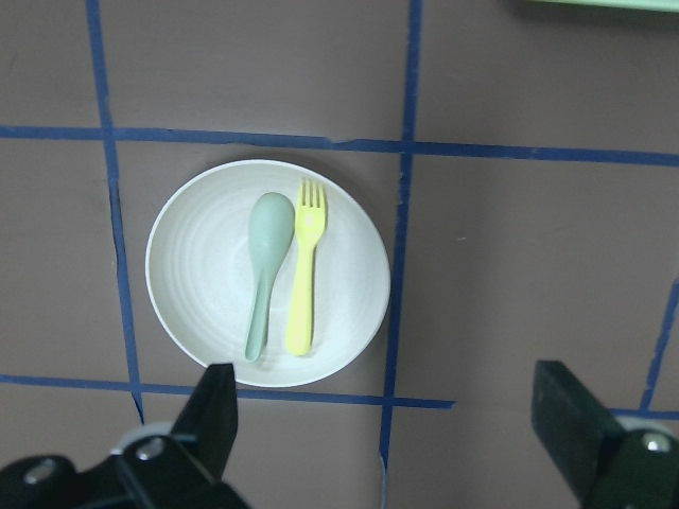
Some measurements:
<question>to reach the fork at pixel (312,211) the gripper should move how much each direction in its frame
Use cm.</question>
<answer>4.6 centimeters to the left / 2.1 centimeters up / 24.9 centimeters forward</answer>
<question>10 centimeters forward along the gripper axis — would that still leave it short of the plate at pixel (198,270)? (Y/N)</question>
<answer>Y</answer>
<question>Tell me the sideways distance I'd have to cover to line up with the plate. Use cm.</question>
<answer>14.7 centimeters to the left</answer>
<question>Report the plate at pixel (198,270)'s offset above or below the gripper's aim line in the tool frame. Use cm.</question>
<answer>3.3 centimeters down</answer>
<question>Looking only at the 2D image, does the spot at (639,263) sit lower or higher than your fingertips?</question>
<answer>higher</answer>
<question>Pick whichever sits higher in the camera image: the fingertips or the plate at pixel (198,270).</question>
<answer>the plate at pixel (198,270)</answer>
